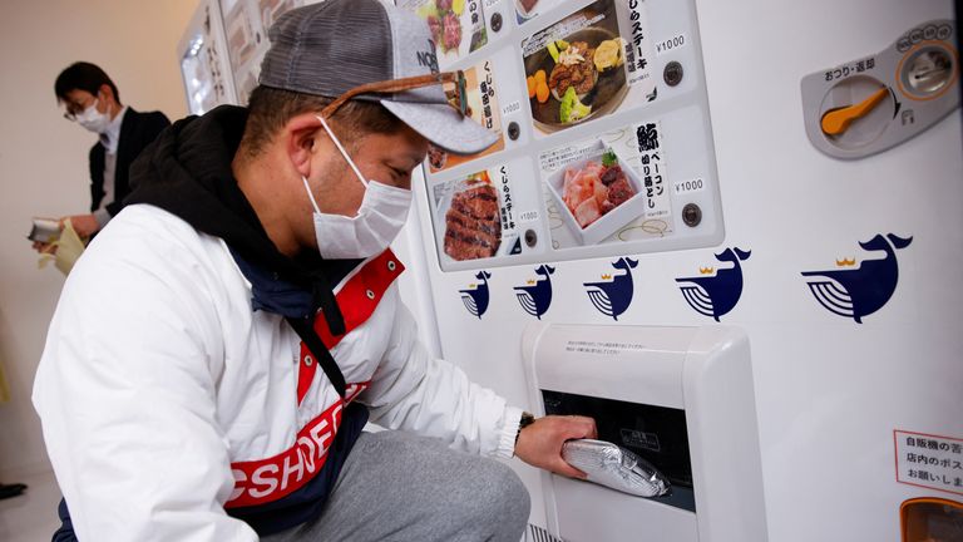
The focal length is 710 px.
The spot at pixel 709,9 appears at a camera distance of 71.8 cm.
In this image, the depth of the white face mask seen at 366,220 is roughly 79.9 cm.
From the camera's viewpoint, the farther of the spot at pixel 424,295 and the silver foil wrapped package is the spot at pixel 424,295.
